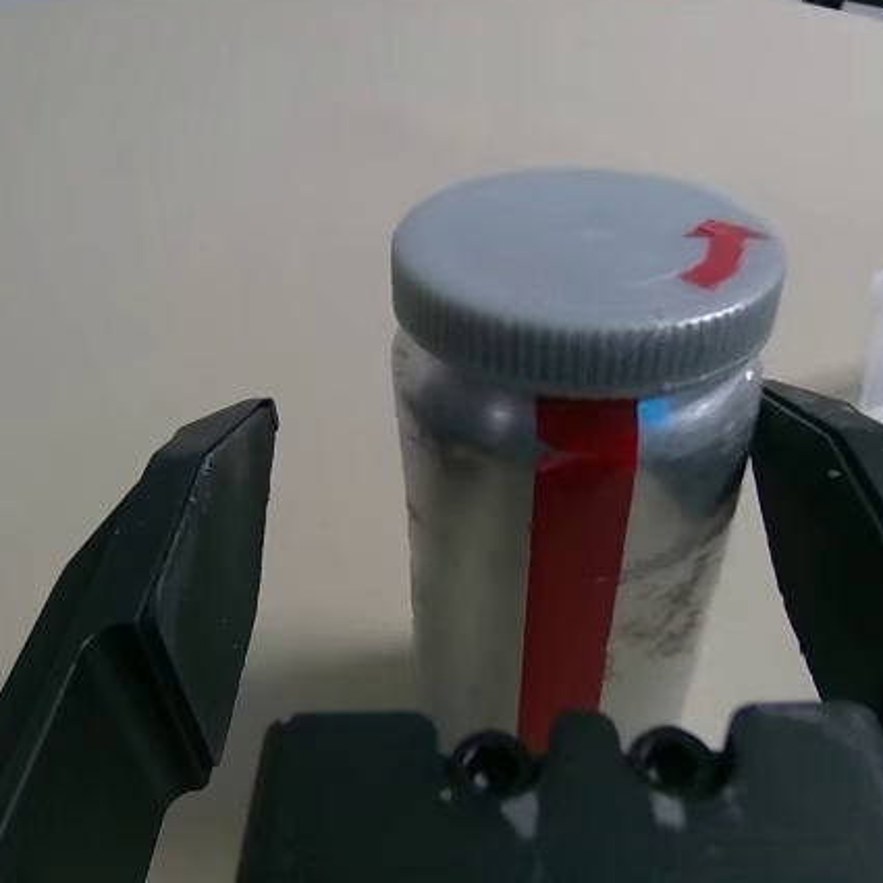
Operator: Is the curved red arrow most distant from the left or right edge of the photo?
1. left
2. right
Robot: 1. left
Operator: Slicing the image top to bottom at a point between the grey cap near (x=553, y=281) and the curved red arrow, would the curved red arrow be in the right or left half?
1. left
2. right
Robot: 2. right
